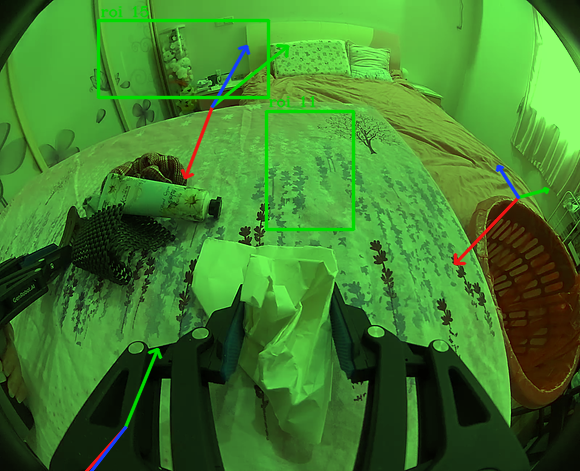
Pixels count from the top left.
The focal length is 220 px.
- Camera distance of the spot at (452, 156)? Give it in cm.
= 72.4
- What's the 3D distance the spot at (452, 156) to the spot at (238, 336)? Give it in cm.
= 102.9
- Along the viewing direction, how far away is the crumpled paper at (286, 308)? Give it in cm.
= 8.9
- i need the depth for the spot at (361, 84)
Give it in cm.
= 136.5
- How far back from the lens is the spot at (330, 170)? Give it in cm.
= 20.3
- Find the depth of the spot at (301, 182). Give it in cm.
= 19.1
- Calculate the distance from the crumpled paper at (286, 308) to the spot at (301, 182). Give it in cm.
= 12.8
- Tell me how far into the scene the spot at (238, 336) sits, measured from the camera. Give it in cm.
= 8.4
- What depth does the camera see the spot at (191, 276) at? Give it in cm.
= 13.5
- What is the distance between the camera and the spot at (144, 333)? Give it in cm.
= 10.8
